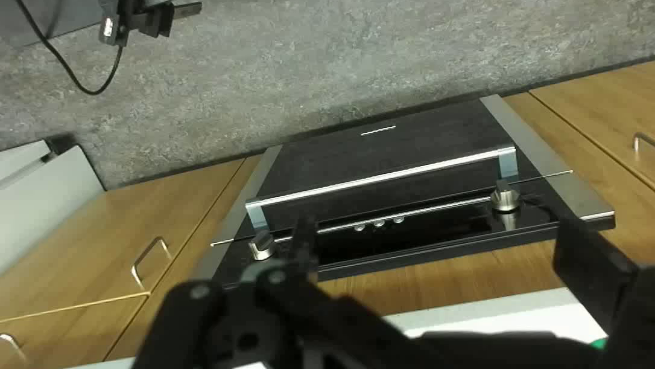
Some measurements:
Input: How far from the camera would you say point (360, 275) is?
Output: around 607 millimetres
Input: Tell me if point (61, 279) is beyond 2000 millimetres from the camera.
Output: no
Input: Estimate depth: point (294, 58).
Output: around 1235 millimetres
Input: which is nearer, point (139, 158) or point (210, 215)
Output: point (210, 215)
Input: How far is point (333, 49) from where the picture was taken?
Output: around 1206 millimetres
Input: In this picture, how far from the camera is point (621, 218)?
Output: around 547 millimetres
Input: Taking depth into account, what's the distance between point (333, 49) and point (360, 275)?
Output: around 777 millimetres
Input: Point (294, 58) to point (210, 215), how far?
Output: around 522 millimetres
